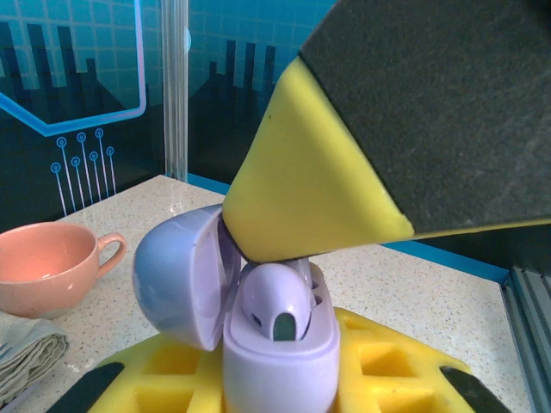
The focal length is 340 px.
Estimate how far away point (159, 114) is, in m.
0.730
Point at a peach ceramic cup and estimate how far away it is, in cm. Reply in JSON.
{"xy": [50, 267], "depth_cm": 42.3}
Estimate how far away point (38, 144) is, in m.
0.510
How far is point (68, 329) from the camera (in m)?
0.375
